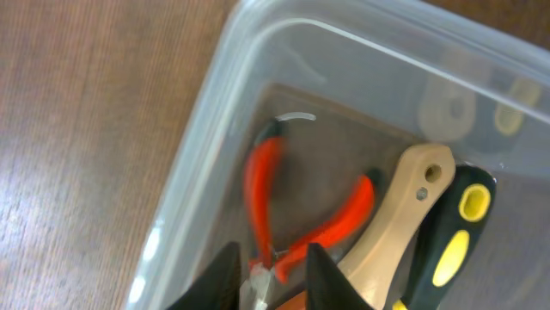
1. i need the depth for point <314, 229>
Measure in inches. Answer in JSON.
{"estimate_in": 6.8}
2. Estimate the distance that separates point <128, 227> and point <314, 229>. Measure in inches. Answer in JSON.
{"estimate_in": 4.4}
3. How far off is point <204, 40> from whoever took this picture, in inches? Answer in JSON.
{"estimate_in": 6.1}
